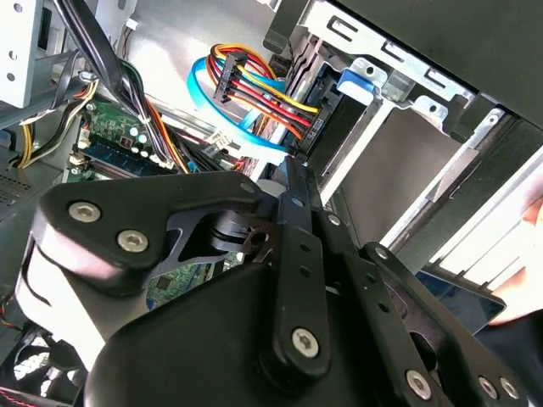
From the surface at [366, 253] to the surface at [513, 236] it is thirty-seven centimetres.
Comparing the surface at [172, 95] and the surface at [75, 191], the smaller distance from the camera belongs to the surface at [75, 191].
The estimated distance from the surface at [293, 277] to the surface at [156, 285] is thirty-eight centimetres.
The surface at [366, 253] has a depth from the camera of twelve centimetres.
The camera's distance to the surface at [513, 236] comes out to thirty-nine centimetres.
The surface at [172, 95] lies at a distance from the surface at [75, 191] of about twenty-six centimetres.
From the camera's viewpoint, the farther of the surface at [156, 285] and the surface at [540, 92] is the surface at [156, 285].
Seen from the camera, the surface at [293, 277] lies at a depth of eight centimetres.
